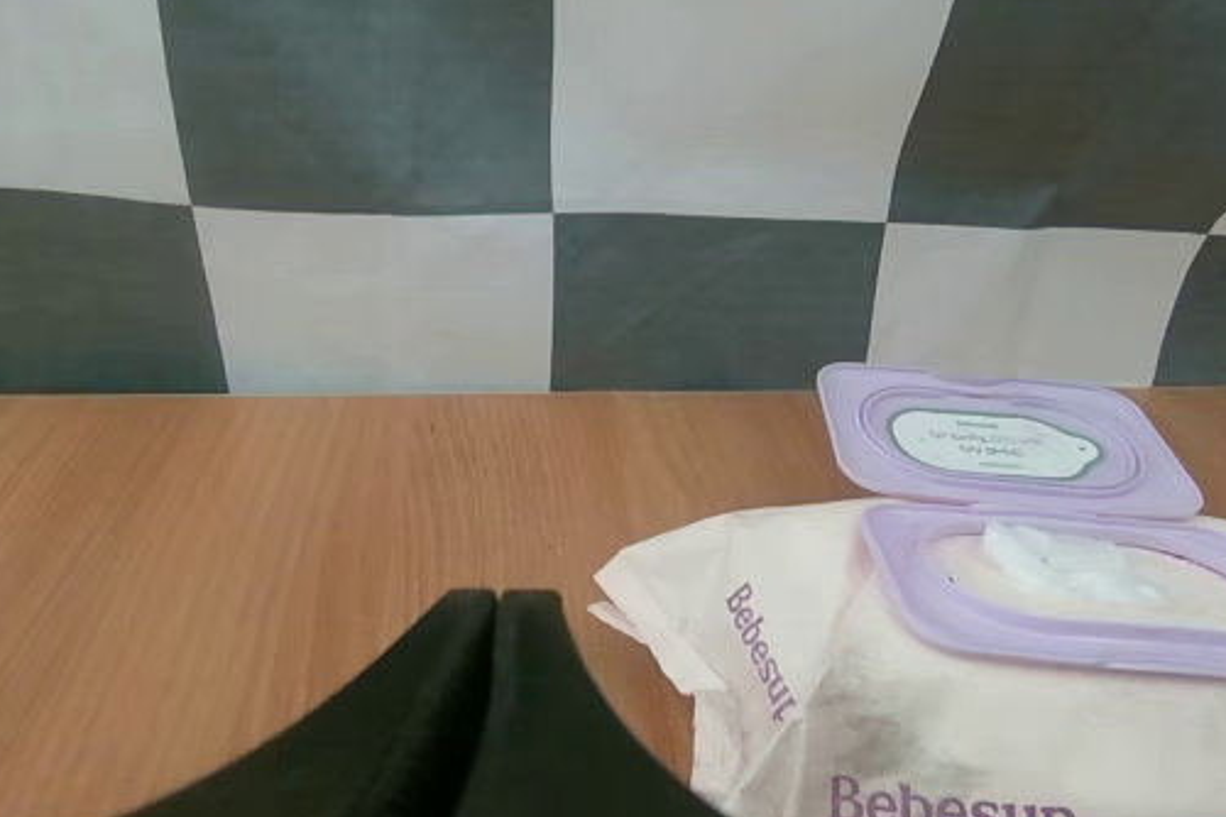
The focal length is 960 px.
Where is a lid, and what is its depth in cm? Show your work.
Pixel: (1024, 446)
Endpoints: (831, 426), (1174, 458)
Size in pixels = √((1174 - 831)² + (458 - 426)²) = 344 px
Actual size ≈ 10.8 cm
Depth = focal length · actual size / size in pixels = 960 · 10.8 / 344 = 30.1 cm
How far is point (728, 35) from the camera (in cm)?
37.6
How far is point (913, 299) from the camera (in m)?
0.45
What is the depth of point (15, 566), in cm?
33.2
